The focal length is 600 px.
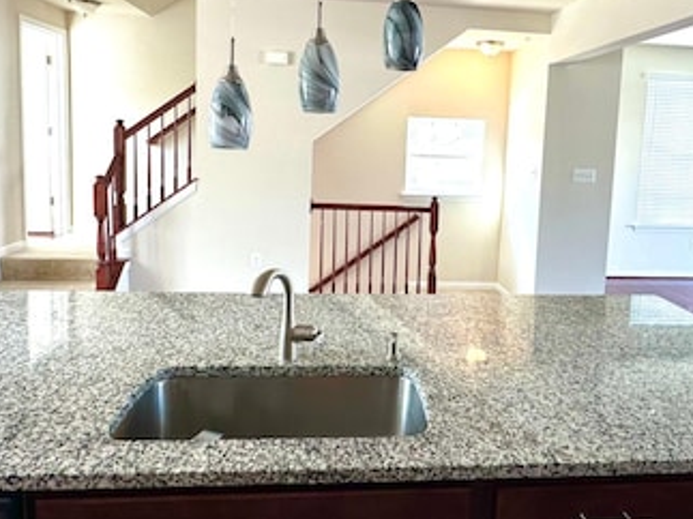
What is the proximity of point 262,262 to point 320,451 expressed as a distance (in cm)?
394

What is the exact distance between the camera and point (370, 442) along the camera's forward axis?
1279mm

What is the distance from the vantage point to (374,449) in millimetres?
1248

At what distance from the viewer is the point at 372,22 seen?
15.7 feet

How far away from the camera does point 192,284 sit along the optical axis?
5.16m

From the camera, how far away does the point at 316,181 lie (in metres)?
6.27

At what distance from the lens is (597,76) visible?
192 inches

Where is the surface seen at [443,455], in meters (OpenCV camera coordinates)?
(0.20, 0.38, 1.22)

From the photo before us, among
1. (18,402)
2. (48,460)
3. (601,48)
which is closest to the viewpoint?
(48,460)

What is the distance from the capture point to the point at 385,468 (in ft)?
3.91

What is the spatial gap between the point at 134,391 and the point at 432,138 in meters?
5.01

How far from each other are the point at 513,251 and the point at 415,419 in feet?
14.7

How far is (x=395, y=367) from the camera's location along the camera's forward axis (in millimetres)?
1676

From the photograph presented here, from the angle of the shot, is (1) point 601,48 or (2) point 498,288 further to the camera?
(2) point 498,288

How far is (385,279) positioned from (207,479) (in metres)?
5.25

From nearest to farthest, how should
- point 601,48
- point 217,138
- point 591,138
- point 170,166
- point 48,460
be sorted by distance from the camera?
point 48,460, point 217,138, point 601,48, point 591,138, point 170,166

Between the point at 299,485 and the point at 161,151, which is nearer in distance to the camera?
the point at 299,485

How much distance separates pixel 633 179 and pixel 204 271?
4708mm

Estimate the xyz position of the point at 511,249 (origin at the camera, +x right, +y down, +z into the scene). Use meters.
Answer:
(1.66, -0.11, 5.87)

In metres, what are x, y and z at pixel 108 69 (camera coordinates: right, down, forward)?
(-2.36, -1.92, 6.05)

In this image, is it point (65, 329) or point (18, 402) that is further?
point (65, 329)

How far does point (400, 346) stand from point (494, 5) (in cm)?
376

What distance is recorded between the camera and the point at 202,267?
5.11m
